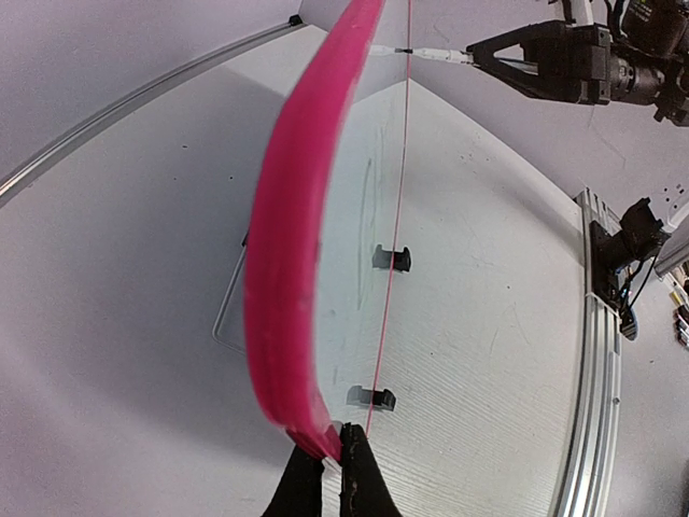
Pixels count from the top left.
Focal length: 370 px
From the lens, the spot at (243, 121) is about 0.46 meters away.
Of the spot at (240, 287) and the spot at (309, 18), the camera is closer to the spot at (240, 287).
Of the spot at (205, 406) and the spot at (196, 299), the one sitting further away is the spot at (196, 299).
